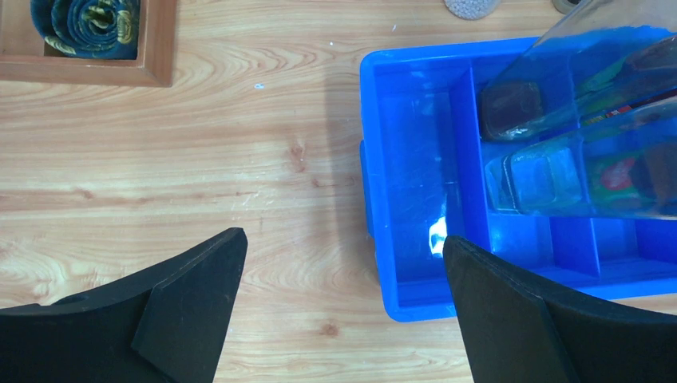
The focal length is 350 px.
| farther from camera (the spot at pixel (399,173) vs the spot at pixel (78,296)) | spot at pixel (399,173) |
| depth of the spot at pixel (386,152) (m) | 0.33 |
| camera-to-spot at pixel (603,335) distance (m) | 0.06 |
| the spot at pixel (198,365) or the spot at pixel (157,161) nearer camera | spot at pixel (198,365) |
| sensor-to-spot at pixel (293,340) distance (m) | 0.33 |
